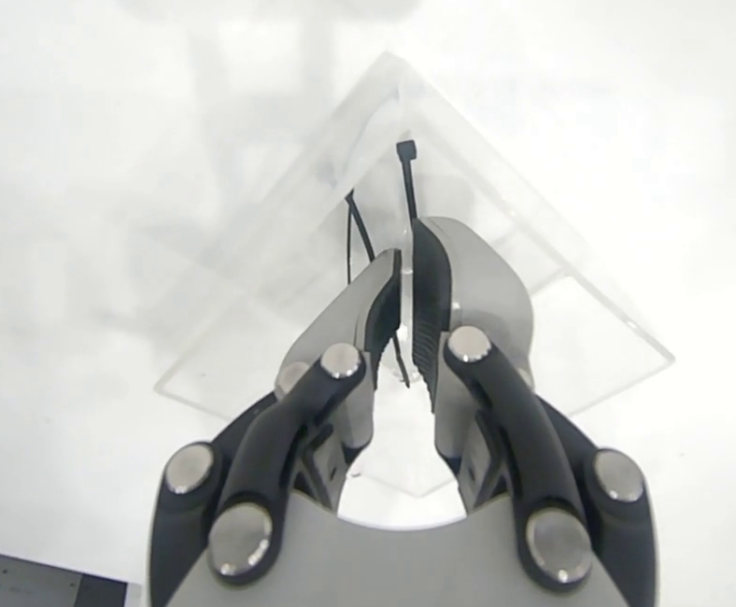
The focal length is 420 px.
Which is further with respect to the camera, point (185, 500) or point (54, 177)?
point (54, 177)

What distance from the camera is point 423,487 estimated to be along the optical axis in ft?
0.770

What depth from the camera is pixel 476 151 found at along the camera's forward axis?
108 millimetres

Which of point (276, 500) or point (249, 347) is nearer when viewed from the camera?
point (276, 500)

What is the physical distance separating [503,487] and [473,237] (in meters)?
0.057

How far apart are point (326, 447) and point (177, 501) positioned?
0.079 ft

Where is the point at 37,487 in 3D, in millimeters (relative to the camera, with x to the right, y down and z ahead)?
(-159, 86, 233)

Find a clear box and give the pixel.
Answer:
(561, 318)

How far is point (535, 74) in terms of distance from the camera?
0.093 meters

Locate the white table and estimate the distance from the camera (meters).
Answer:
[705,63], 0.090 meters

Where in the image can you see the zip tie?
[408,186]

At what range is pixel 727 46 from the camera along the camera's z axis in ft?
0.287

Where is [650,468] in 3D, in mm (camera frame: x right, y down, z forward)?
(151, 86, 223)

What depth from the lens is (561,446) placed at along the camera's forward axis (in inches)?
3.02

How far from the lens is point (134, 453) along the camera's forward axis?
0.212m

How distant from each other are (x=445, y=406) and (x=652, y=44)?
99 millimetres

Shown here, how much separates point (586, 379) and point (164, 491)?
0.524 ft

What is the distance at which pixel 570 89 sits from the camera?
96mm

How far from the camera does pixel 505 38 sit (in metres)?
0.088

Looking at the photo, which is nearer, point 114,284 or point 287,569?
point 287,569
